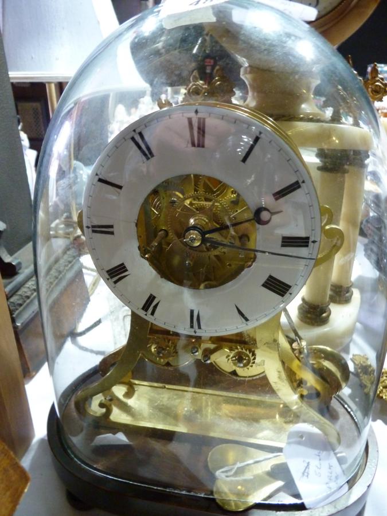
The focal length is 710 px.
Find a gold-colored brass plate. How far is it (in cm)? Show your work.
Location: (196, 413)
Edge pixels: (93, 401), (294, 422)
Apparent span = sqrt((294 - 93)^2 + (422 - 401)^2) = 202 px
Real span: about 12.0 cm
Distance = focal length * real span / apparent span = 710 * 12.0 / 202 = 42.2 cm
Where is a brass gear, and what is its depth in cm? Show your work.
Location: (242, 357)
Edge pixels: (227, 354), (255, 360)
Apparent span = sqrt((255 - 227)^2 + (360 - 354)^2) = 29 px
Real span: about 1.6 cm
Distance = focal length * real span / apparent span = 710 * 1.6 / 29 = 39.2 cm
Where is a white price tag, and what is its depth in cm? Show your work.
Location: (313, 466)
Edge pixels: (296, 425), (328, 502)
Apparent span = sqrt((328 - 296)^2 + (502 - 425)^2) = 83 px
Real span: about 4.7 cm
Distance = focal length * real span / apparent span = 710 * 4.7 / 83 = 40.2 cm
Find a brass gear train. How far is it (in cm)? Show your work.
Location: (203, 215)
Edge pixels: (153, 189), (237, 275)
Apparent span = sqrt((237 - 153)^2 + (275 - 189)^2) = 120 px
Real span: about 6.2 cm
Distance = focal length * real span / apparent span = 710 * 6.2 / 120 = 36.7 cm
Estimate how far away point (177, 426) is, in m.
0.419
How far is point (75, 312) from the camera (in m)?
0.446
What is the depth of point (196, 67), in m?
0.378
